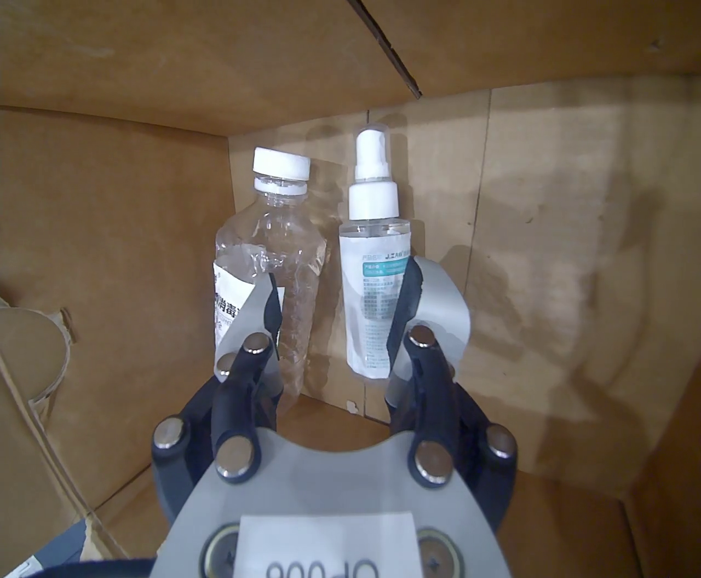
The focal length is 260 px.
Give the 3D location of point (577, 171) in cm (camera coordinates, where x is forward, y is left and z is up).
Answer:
(10.7, -10.4, 4.7)

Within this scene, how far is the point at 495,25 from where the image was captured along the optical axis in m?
0.073

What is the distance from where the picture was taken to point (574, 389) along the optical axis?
131 millimetres

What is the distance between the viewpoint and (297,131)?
169 millimetres

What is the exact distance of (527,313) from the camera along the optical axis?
0.437 ft

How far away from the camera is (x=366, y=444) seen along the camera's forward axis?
0.185m

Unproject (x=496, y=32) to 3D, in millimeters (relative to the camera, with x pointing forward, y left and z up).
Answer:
(77, -50, 79)

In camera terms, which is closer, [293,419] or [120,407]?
[120,407]

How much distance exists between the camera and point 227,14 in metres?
0.069

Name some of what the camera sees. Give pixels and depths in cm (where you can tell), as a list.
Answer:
- box (109, 218): 13.9 cm
- spray bottle (372, 256): 12.9 cm
- clear ribbed plastic bottle (268, 235)

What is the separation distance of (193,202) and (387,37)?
0.509 ft

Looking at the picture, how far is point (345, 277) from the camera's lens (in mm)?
142

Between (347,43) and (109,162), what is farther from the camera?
(109,162)

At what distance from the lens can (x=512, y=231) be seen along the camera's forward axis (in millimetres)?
126

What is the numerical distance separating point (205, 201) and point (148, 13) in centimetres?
13.2

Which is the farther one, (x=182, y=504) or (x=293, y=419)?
(x=293, y=419)

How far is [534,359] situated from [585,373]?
0.024 metres

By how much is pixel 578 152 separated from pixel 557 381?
0.378 feet
